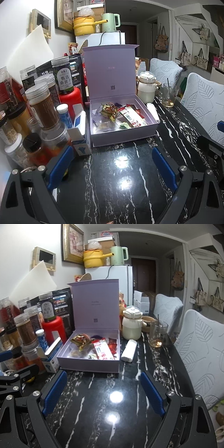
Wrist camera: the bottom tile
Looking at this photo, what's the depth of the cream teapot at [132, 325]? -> 0.47 m
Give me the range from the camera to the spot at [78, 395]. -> 0.27 m
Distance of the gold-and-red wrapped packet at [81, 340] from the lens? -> 0.39 m
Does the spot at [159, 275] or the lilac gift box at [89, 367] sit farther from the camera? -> the spot at [159, 275]
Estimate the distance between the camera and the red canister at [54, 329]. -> 0.38 m
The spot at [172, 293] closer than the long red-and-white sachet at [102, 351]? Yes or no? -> no
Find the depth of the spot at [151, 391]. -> 0.09 m
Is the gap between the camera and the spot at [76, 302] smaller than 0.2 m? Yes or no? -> no
